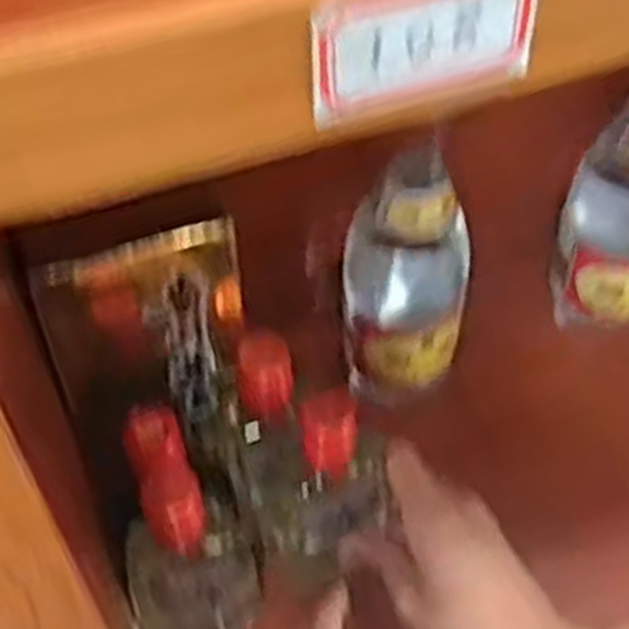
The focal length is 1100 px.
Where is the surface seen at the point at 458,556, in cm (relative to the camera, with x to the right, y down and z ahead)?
(7.3, 12.2, 54.4)

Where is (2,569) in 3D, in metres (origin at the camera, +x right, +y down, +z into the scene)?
(-0.080, 0.066, 0.288)

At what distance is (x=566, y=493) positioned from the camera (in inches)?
30.17

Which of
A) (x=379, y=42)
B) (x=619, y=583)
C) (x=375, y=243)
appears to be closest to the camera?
(x=379, y=42)

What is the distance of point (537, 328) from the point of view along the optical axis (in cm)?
74.0

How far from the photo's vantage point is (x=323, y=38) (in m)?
0.188

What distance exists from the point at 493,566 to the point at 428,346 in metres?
0.152

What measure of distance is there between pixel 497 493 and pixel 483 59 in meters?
0.576

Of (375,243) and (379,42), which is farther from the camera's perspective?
(375,243)

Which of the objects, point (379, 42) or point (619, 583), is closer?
point (379, 42)

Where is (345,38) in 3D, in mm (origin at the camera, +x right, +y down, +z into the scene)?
(6, -47, 189)

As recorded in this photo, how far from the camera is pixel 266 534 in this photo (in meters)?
0.578

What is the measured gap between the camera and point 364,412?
0.703 m

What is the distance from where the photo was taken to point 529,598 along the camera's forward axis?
1.785 feet

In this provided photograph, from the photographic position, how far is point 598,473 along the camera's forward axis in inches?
30.33

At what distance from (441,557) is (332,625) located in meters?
0.068

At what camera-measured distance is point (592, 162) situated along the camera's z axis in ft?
2.160

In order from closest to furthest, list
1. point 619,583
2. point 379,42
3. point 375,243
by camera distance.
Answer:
point 379,42, point 375,243, point 619,583

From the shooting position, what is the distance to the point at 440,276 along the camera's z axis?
0.617 metres

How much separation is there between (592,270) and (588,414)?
128 mm

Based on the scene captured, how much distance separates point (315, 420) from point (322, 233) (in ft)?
0.551

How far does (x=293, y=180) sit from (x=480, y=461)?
0.239 m
